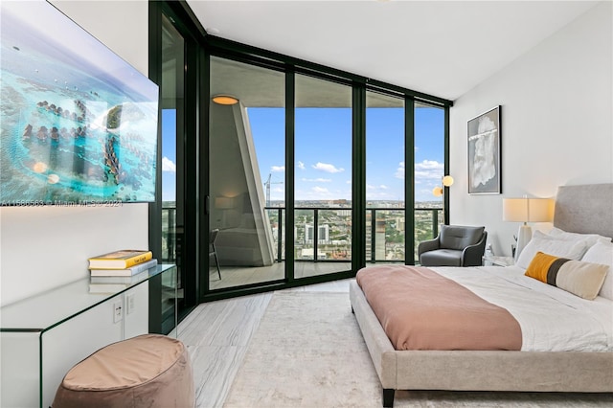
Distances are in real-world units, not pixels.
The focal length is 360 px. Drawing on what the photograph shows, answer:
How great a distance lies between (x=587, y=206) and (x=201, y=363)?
11.5 feet

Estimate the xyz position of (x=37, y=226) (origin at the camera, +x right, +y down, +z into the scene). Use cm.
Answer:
(-118, 10, 159)

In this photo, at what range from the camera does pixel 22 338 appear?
1262mm

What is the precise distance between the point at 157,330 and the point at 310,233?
2.56m

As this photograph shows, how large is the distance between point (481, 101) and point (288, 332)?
173 inches

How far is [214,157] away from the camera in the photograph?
13.5ft

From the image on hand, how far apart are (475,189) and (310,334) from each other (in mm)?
3748

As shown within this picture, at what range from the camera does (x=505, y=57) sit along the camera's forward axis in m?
4.45

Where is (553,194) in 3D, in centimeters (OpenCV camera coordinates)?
(262, -10, 384)

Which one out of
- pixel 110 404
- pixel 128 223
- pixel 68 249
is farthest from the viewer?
pixel 128 223

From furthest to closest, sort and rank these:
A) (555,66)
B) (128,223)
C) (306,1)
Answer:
(555,66)
(306,1)
(128,223)

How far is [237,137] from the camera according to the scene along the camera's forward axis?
4293 millimetres

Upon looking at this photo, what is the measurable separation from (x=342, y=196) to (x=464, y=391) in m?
3.32

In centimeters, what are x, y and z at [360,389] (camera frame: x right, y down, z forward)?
(32, 110, 215)

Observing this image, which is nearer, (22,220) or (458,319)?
(22,220)

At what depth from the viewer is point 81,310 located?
4.55ft

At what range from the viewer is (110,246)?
2.21 metres

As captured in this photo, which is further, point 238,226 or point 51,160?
point 238,226

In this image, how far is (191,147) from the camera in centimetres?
379

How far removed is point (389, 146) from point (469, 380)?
4164 millimetres

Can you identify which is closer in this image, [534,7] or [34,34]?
[34,34]

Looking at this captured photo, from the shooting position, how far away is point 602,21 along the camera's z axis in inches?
126

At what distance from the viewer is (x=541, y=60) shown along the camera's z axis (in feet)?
13.1
